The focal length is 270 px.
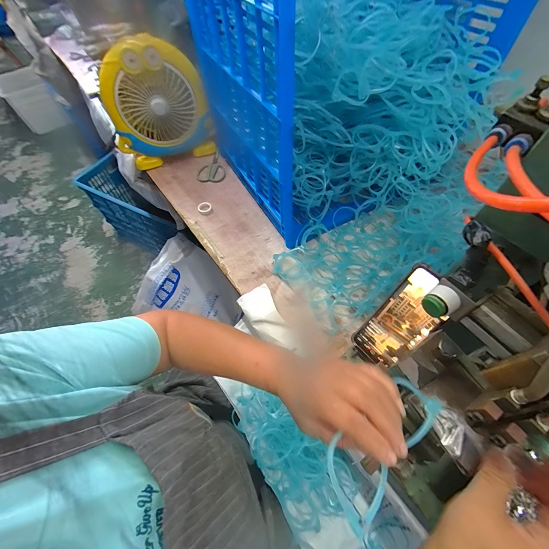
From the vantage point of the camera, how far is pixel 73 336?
10.01 inches

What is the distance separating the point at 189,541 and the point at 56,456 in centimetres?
12.2

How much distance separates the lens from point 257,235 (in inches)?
25.08

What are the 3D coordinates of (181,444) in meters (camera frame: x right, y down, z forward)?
(-0.086, 0.156, 0.244)

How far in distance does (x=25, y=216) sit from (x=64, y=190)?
0.934ft

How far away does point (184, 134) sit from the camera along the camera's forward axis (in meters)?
0.747

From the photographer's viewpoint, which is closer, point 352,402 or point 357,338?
point 352,402

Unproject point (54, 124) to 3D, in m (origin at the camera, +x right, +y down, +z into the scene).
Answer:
(-1.637, -1.116, 1.976)

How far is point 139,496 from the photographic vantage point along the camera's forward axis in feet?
0.665

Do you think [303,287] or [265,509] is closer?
[265,509]

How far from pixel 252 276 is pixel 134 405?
0.355 meters

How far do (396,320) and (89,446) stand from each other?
14.83 inches

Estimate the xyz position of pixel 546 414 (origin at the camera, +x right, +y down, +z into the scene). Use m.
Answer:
(0.178, 0.091, 0.173)

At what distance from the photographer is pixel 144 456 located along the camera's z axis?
211mm

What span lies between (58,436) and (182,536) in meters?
0.124

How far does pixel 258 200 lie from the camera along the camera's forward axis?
2.193 feet

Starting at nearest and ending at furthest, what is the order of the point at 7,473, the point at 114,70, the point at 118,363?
the point at 7,473
the point at 118,363
the point at 114,70

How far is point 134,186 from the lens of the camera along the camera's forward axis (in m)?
0.886

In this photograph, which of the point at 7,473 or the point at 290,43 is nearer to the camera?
the point at 7,473

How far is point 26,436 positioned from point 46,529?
5.6cm

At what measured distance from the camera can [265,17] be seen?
0.339 m

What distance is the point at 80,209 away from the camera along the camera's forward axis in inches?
68.10

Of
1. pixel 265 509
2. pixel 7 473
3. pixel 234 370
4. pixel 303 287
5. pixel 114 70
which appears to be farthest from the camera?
pixel 114 70
